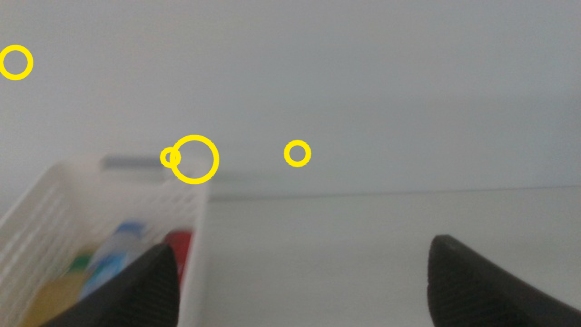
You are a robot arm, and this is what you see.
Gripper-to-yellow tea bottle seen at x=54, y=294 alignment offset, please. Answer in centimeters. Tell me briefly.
Jog 26.1 cm left and 22.7 cm down.

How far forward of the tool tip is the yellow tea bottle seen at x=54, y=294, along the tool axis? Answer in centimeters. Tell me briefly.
About 26.7 cm.

